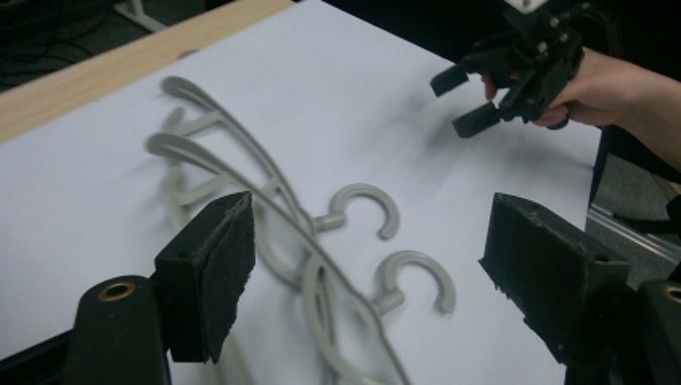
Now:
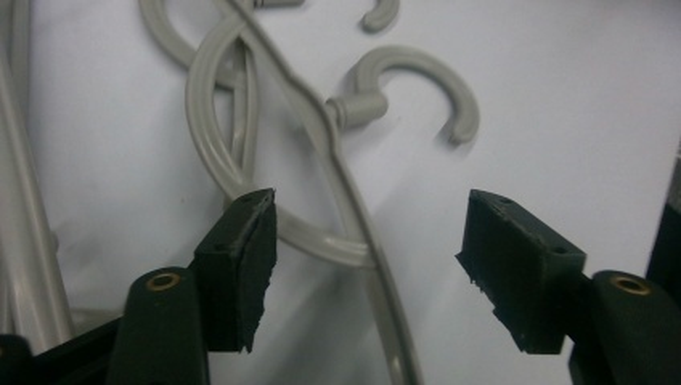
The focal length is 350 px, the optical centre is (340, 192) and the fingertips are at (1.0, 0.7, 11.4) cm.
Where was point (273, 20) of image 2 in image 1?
[328, 240]
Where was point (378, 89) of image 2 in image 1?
[397, 286]
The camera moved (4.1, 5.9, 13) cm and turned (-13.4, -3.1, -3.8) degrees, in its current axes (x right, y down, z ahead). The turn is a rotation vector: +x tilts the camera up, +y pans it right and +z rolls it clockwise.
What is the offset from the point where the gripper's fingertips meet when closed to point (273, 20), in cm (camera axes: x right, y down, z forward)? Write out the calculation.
Same point in image 1: (328, 240)
Lens distortion: small
Corrected for the turn = (328, 240) rotated by (13.4, 3.1, 3.8) degrees = (347, 158)
Disparity in y = 158 - 20 = 138 px
Pixels from centre = 158 - 192 = -34 px
Depth = (focal length * move down - pixels from centre * move ahead) / disparity = (350 * 5.9 - (-34) * 13) / 138 = (2065 - (-442)) / 138 = 2507 / 138 = 18.2 cm
Right of the camera = (x - centre x) * depth / focal length = (273 - 340) * 18.2 / 350 = -3.5 cm
Down from the camera = (y - centre y) * depth / focal length = (20 - 192) * 18.2 / 350 = -8.9 cm
Offset = (right, down, depth) - fingertips = (-3.5, -8.9, 18.2) - (1.0, 0.7, 11.4) = (-4.5, -9.6, 6.8) cm
Is that point where the fingertips would close? no
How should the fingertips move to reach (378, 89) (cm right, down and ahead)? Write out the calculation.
Same point in image 1: (397, 286)
Lens distortion: small
Corrected for the turn = (397, 286) rotated by (13.4, 3.1, 3.8) degrees = (411, 207)
Disparity in y = 207 - 89 = 118 px
Pixels from centre = 207 - 192 = 15 px
Depth = (focal length * move down - pixels from centre * move ahead) / disparity = (350 * 5.9 - 15 * 13) / 118 = (2065 - 195) / 118 = 1870 / 118 = 15.8 cm
Right of the camera = (x - centre x) * depth / focal length = (378 - 340) * 15.8 / 350 = 1.7 cm
Down from the camera = (y - centre y) * depth / focal length = (89 - 192) * 15.8 / 350 = -4.6 cm
Offset = (right, down, depth) - fingertips = (1.7, -4.6, 15.8) - (1.0, 0.7, 11.4) = (0.7, -5.3, 4.4) cm
Is that point where the fingertips would close? no
